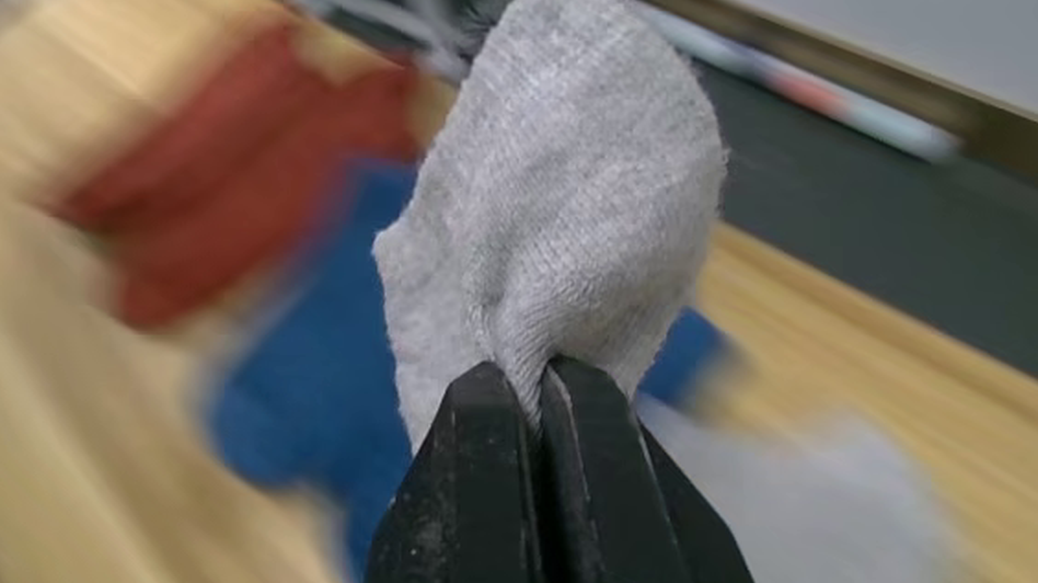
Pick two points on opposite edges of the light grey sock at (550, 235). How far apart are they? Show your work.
Physical size: about 4.5 cm
Opposite edges: (422, 165), (682, 308)
Size in pixels = sqrt((682 - 422)^2 + (308 - 165)^2) = 297 px
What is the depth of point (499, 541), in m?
0.061
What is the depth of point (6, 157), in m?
0.430
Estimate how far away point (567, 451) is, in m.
0.073
